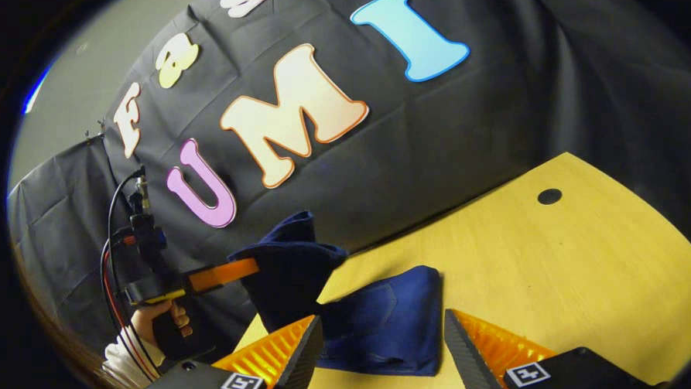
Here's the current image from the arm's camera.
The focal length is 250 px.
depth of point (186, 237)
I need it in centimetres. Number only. 86.6
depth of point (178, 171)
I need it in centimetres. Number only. 76.6
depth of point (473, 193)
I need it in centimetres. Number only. 60.3
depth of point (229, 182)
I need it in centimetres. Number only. 73.8
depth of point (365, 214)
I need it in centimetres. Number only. 68.1
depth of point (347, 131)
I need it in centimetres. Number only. 61.1
